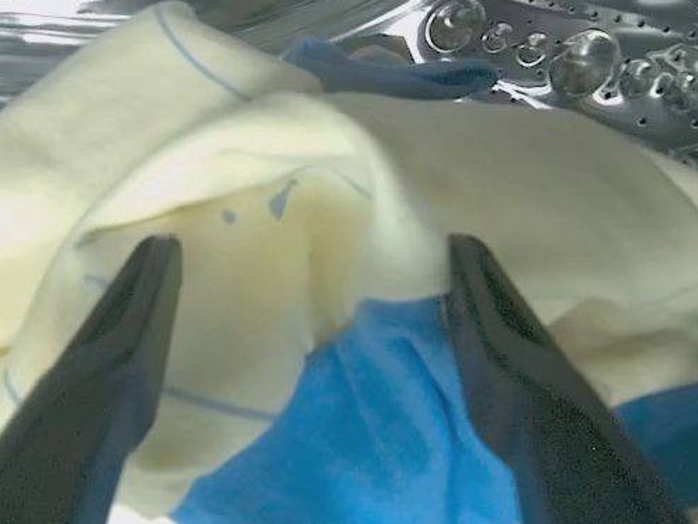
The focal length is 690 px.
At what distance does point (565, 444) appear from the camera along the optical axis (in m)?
0.075

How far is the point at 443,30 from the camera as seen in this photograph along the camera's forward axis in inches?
11.62

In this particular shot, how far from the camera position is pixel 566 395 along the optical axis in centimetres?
7.8

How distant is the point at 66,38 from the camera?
29.6 centimetres

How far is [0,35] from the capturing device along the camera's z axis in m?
0.288

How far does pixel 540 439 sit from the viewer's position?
0.254 feet

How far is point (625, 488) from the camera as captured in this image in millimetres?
70

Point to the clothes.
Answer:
[318,228]
